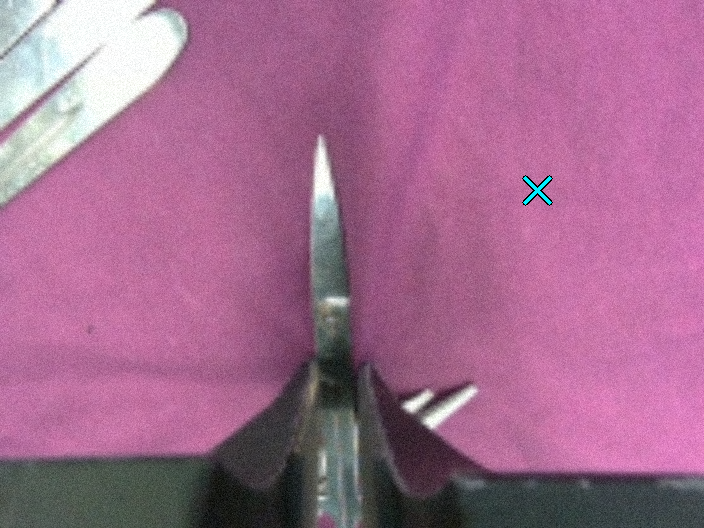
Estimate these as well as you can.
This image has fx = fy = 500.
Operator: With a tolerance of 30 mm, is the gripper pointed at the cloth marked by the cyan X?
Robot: no
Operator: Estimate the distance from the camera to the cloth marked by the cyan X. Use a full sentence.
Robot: From the lens, the cloth marked by the cyan X is about 123 mm away.
